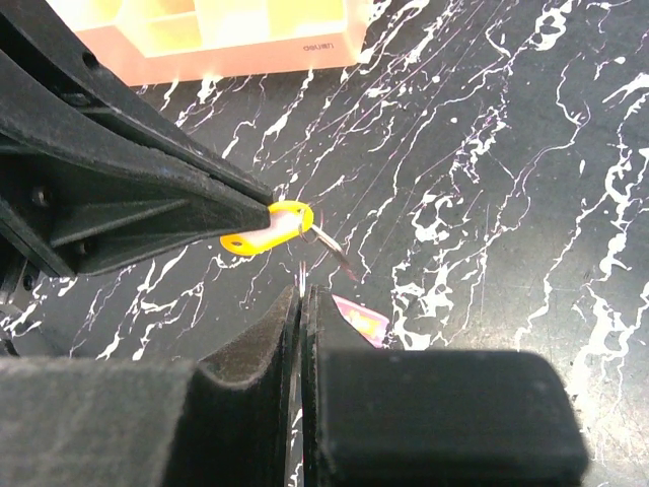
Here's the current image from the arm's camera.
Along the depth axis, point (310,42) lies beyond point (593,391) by 14.3 cm.
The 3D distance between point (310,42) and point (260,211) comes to 28.0 cm.
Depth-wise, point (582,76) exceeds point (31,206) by 18.0 cm.
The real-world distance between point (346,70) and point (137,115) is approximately 30.3 cm.
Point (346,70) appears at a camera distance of 39.2 cm.
